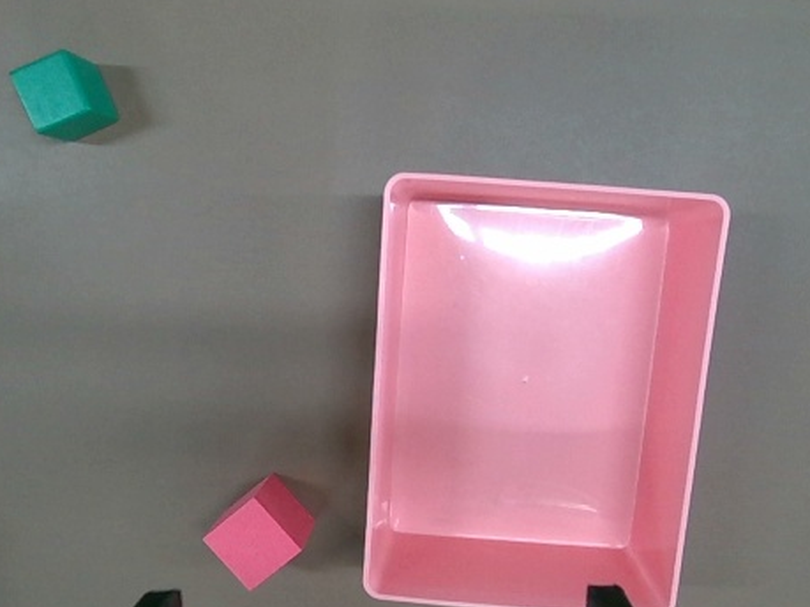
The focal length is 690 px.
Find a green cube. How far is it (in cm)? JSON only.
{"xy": [64, 92], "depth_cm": 52.1}
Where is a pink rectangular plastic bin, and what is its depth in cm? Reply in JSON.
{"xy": [542, 337], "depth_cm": 58.5}
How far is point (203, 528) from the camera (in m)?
0.630
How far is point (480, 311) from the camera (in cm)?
58.4
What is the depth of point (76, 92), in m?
0.521
